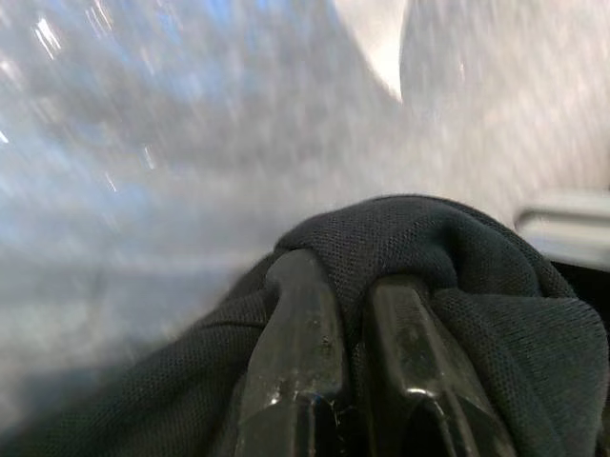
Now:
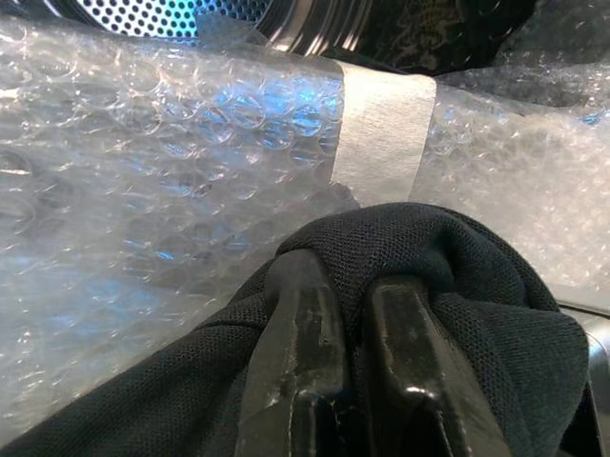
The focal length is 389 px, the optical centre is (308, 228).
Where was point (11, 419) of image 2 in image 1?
out of view
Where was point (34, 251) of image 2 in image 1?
out of view
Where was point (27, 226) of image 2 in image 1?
out of view
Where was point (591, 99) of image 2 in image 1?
out of view
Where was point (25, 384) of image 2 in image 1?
out of view
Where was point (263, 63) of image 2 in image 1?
out of view
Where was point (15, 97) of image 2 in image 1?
out of view
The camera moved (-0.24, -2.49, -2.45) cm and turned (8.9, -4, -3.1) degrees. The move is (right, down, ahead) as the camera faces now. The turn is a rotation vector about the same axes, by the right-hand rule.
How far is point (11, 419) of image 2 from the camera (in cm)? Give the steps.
Same point in image 1: out of view, so can't triangulate
Estimated depth ≈ 10.6 cm
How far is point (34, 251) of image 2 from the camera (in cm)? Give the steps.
Same point in image 1: out of view, so can't triangulate
Estimated depth ≈ 10.0 cm
